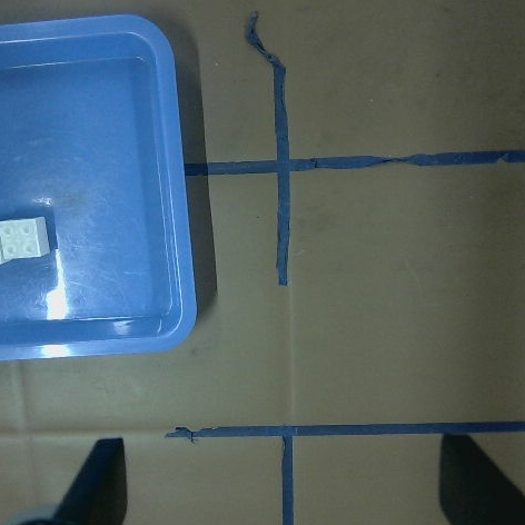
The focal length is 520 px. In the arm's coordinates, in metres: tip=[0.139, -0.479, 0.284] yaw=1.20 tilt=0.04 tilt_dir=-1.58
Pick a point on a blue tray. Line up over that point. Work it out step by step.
Blue tray: at (30, 120)
Going straight down, the gripper lands at: (270, 284)
Offset right in the image ≈ -0.197 m
Offset up in the image ≈ 0.142 m
Image right, in the arm's axes = (cos(yaw), sin(yaw)) = (cos(1.20), sin(1.20)) = (0.362, 0.932)
Image up, in the arm's axes = (-sin(yaw), cos(yaw)) = (-0.932, 0.362)
Move = offset right × image right + offset up × image up = -0.197 × (0.362, 0.932) + 0.142 × (-0.932, 0.362) = (-0.204, -0.132) m
Goal = tip + move = (0.139, -0.479) + (-0.204, -0.132) = (-0.065, -0.611) m
Distance to move = √((-0.204)² + (-0.132)²) = 0.243 m
Lined up before the move (within 0.02 m)? 0.243 ≥ 0.02, so no
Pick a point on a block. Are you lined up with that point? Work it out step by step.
Block: at (25, 238)
Going straight down, the gripper lands at: (270, 284)
Offset right in the image ≈ -0.203 m
Offset up in the image ≈ 0.044 m
Image right, in the arm's axes = (cos(yaw), sin(yaw)) = (cos(1.20), sin(1.20)) = (0.362, 0.932)
Image up, in the arm's axes = (-sin(yaw), cos(yaw)) = (-0.932, 0.362)
Move = offset right × image right + offset up × image up = -0.203 × (0.362, 0.932) + 0.044 × (-0.932, 0.362) = (-0.114, -0.173) m
Goal = tip + move = (0.139, -0.479) + (-0.114, -0.173) = (0.025, -0.652) m
Distance to move = √((-0.114)² + (-0.173)²) = 0.207 m
Lined up (within 0.02 m)? 0.207 ≥ 0.02, so no
